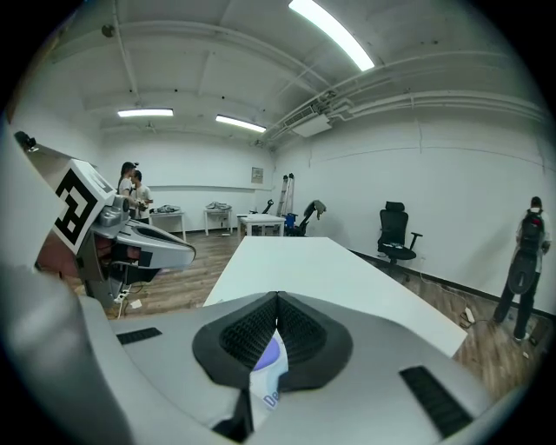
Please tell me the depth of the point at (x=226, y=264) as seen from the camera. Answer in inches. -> ~82 inches
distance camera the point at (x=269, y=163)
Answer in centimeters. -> ~471 centimeters
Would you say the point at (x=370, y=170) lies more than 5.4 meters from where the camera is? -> no
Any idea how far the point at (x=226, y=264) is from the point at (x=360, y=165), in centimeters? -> ~326 centimeters
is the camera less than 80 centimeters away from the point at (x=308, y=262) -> yes
